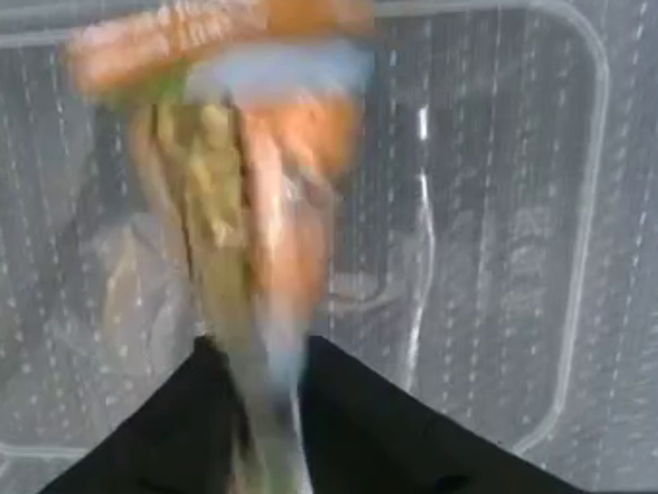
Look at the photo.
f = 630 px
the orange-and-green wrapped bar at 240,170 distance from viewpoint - 102 mm.
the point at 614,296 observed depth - 168 mm.
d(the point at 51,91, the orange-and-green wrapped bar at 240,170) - 71 mm.
